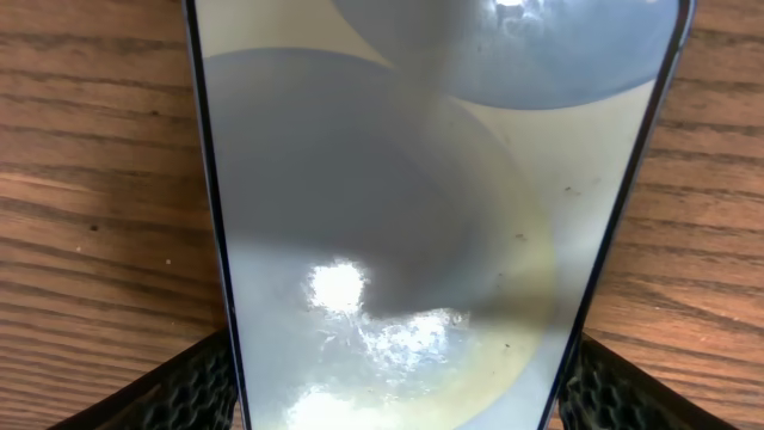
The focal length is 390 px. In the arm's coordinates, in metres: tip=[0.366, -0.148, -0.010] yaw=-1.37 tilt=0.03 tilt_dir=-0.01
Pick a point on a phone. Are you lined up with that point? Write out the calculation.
Phone: pixel (425, 126)
Where the gripper would land: (379, 353)
Error right in the image ≈ 0.008 m
Error up in the image ≈ 0.058 m
Image right, in the arm's axes = (cos(yaw), sin(yaw)) = (cos(-1.37), sin(-1.37)) = (0.199, -0.980)
Image up, in the arm's axes = (-sin(yaw), cos(yaw)) = (0.980, 0.199)
Move = error right × image right + error up × image up = 0.008 × (0.199, -0.980) + 0.058 × (0.980, 0.199) = (0.058, 0.004) m
Target = tip + move = (0.366, -0.148) + (0.058, 0.004) = (0.424, -0.144) m
Length of the move = √(0.058² + 0.004²) = 0.058 m
Lined up (within 0.02 m)? 0.058 ≥ 0.02, so no
